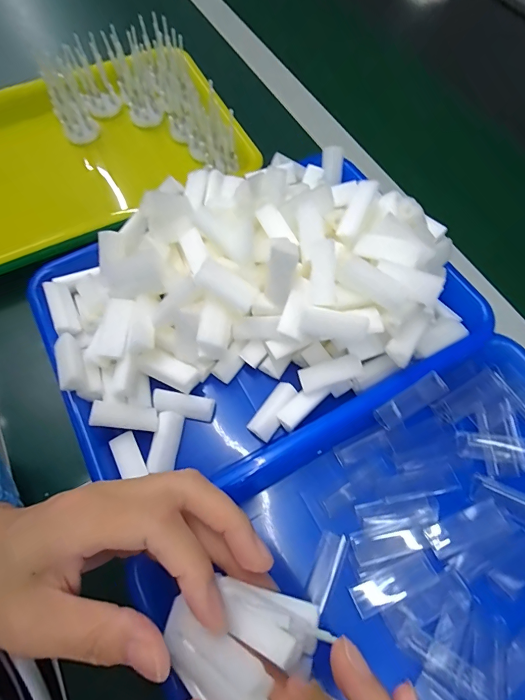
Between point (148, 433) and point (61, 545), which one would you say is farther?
point (148, 433)

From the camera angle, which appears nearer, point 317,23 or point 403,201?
point 403,201

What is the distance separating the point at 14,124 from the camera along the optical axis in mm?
432

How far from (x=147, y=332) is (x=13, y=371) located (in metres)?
0.15

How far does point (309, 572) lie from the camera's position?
0.26 meters

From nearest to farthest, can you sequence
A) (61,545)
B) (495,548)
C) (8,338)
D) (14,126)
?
1. (61,545)
2. (495,548)
3. (8,338)
4. (14,126)

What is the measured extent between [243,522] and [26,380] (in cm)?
26.0

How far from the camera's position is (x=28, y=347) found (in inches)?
13.60

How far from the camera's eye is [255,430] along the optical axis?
0.948 ft

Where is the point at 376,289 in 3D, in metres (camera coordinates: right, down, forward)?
(0.081, -0.043, 0.269)

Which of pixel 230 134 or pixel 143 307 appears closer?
pixel 143 307

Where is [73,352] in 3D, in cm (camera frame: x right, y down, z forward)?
(-14.4, 0.2, 29.1)

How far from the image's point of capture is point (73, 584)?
169 millimetres

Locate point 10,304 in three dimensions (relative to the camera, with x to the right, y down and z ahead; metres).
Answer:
(-0.234, -0.043, 0.354)

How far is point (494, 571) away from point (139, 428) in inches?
10.26

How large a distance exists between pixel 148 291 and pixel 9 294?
165 millimetres

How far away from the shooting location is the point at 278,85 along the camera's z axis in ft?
5.18

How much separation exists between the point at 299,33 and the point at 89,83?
1444 mm

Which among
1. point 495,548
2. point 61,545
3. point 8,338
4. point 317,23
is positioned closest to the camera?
point 61,545

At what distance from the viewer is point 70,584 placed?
6.60 inches

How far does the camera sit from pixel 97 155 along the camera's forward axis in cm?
44.3

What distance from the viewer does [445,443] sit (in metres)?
0.28
